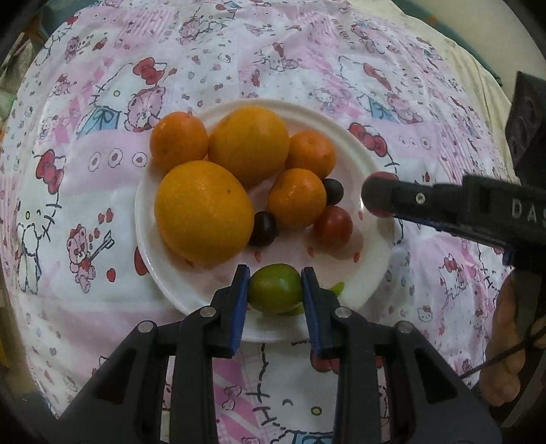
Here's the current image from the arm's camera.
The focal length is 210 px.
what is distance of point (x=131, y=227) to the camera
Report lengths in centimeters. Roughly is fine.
13 centimeters

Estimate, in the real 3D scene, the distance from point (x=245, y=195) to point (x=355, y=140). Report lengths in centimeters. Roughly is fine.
12 centimeters

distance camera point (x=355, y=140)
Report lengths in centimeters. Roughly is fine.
18 centimeters

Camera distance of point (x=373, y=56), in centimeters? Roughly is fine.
26 centimeters

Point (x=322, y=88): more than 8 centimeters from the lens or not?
yes

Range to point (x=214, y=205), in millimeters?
105 millimeters

